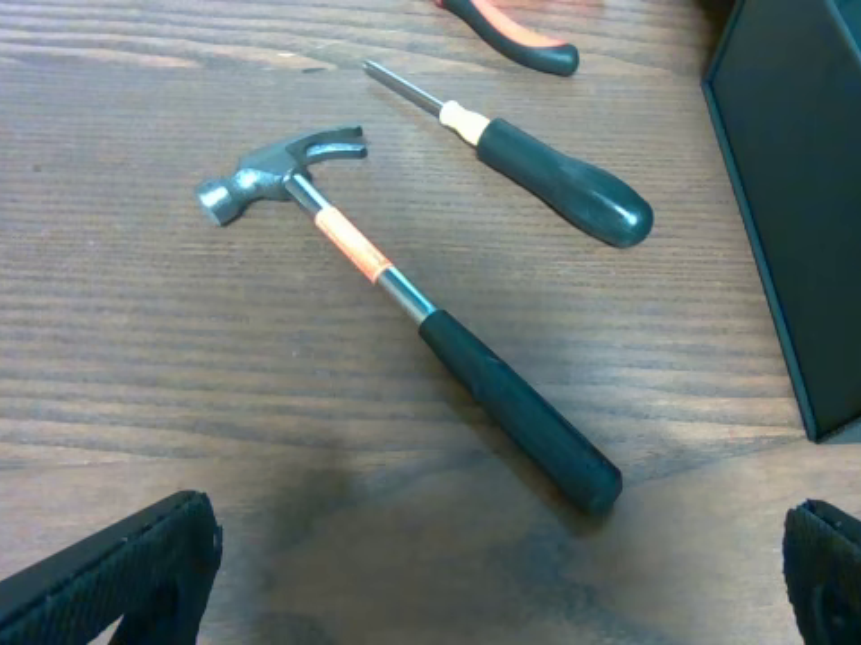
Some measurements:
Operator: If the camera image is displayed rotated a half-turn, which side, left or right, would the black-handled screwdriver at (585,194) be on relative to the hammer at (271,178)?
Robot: left
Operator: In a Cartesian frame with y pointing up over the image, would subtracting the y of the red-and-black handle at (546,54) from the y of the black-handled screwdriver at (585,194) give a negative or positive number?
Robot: negative
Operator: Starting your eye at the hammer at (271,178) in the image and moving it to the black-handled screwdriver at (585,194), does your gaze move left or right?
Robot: right
